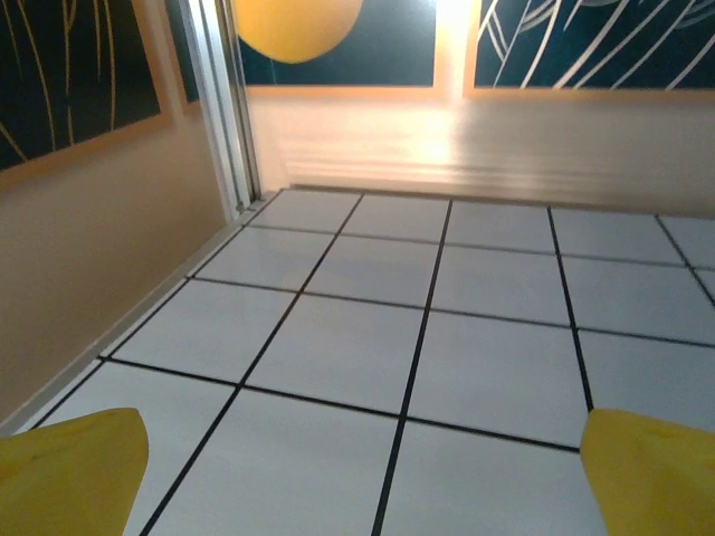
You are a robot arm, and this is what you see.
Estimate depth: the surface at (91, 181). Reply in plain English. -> The image puts the surface at (91, 181) at a depth of 35.8 centimetres.
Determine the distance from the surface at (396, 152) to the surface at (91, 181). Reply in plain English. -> From the surface at (396, 152) to the surface at (91, 181) it is 30.4 centimetres.
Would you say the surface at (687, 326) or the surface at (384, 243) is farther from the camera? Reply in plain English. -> Of the two, the surface at (687, 326) and the surface at (384, 243), the farther is the surface at (384, 243).
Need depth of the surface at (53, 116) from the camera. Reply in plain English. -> Along the camera's viewing axis, the surface at (53, 116) is 32.4 centimetres out.
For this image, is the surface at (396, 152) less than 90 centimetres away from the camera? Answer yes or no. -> Yes.
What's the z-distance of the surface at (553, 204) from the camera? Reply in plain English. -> The camera is separated from the surface at (553, 204) by 46.9 centimetres.
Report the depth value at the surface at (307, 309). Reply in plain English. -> In this image, the depth of the surface at (307, 309) is roughly 32.9 centimetres.
